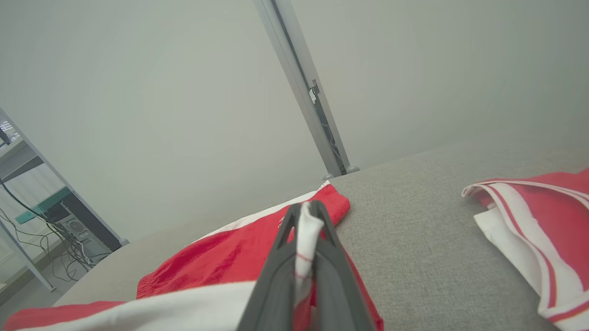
The surface at column 153, row 144 is at a depth of 808 mm.
The surface at column 316, row 7 is at a depth of 596 mm.
The surface at column 264, row 15 is at a depth of 627 mm.
The surface at column 225, row 81 is at a depth of 702 mm.
